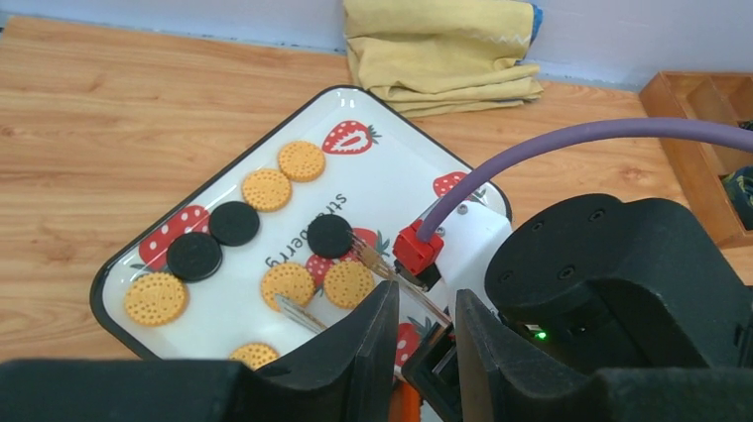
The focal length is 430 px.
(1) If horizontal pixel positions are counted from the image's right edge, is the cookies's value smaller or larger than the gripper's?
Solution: Larger.
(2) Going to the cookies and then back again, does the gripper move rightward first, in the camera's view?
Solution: No.
